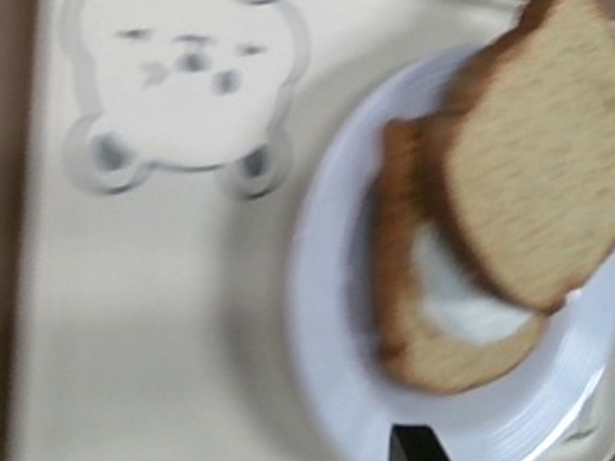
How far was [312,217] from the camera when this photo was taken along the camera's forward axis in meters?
0.40

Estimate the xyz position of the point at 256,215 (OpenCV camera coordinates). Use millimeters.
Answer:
(-24, -8, 387)

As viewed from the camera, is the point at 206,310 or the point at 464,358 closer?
the point at 206,310

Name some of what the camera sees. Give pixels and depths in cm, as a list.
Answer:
- plate (330, 314): 40.9 cm
- tray (146, 336): 36.0 cm
- slice (559, 165): 40.0 cm

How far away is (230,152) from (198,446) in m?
0.13

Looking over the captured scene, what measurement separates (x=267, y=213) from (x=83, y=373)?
0.360 ft

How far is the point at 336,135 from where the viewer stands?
385 millimetres

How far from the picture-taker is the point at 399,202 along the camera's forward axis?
386mm

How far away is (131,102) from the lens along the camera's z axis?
0.34m

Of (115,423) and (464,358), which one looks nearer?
(115,423)

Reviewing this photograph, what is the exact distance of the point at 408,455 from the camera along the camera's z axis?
5.70 inches

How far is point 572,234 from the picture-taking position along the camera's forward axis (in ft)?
1.34

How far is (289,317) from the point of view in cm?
40.4

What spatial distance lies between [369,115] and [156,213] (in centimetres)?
10.6

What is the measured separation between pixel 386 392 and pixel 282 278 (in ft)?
0.28

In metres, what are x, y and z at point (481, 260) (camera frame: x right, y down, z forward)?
(0.074, 0.012, 0.381)

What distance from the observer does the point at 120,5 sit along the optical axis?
1.097 feet

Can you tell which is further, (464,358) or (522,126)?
(464,358)
